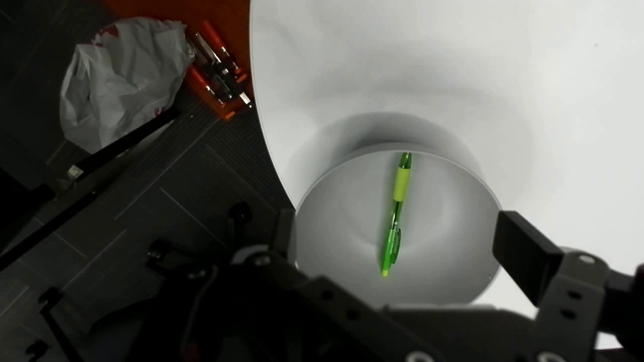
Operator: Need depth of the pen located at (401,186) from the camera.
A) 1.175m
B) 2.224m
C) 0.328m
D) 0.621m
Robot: C
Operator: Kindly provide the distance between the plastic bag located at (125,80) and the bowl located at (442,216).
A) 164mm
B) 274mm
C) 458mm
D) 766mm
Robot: D
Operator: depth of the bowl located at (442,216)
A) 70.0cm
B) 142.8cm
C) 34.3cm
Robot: C
